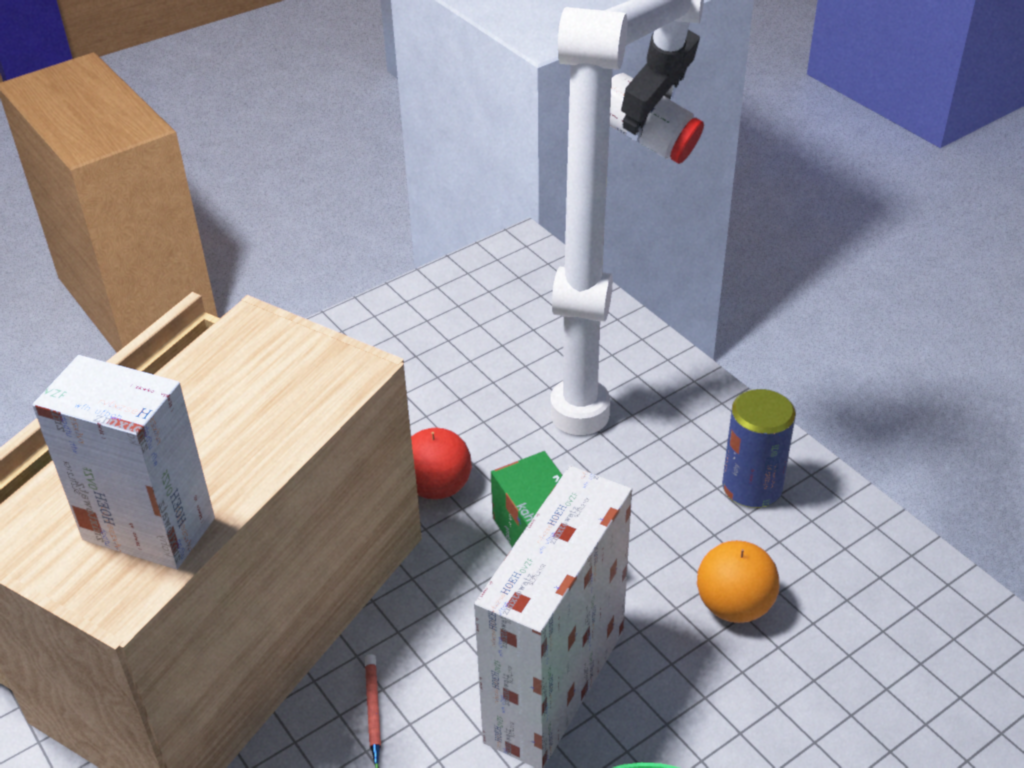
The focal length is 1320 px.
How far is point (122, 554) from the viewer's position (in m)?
1.074

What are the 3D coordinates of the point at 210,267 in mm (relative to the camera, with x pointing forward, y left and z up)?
(3124, 713, 276)

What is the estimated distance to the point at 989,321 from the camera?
9.597ft

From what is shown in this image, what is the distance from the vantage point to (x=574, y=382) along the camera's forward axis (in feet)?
4.852

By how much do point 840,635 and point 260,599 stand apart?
568 millimetres

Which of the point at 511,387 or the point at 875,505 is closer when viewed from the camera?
the point at 875,505

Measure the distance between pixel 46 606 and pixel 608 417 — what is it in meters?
0.698

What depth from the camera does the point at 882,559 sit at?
137.6 cm

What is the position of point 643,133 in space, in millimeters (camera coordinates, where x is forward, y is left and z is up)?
(1770, -176, 336)

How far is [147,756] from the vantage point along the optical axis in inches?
44.06

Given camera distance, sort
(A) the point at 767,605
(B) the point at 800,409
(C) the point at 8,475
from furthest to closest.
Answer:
(B) the point at 800,409, (A) the point at 767,605, (C) the point at 8,475

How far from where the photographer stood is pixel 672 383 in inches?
62.17

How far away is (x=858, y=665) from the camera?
128.1 cm

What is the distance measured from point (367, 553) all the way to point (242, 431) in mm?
208

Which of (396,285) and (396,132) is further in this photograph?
(396,132)

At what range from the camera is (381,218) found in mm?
3255

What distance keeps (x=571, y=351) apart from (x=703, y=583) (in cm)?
30.4
